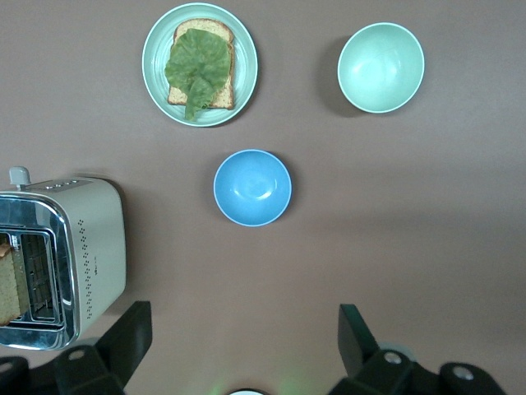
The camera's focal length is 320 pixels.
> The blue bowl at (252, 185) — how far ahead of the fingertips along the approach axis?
17.2 inches
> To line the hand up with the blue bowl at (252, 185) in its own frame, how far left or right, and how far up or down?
0.6 inches left and 2.1 inches up
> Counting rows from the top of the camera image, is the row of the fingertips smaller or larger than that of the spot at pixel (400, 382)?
smaller
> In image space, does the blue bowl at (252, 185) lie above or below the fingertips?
above
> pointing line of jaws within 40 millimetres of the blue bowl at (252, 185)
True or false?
false
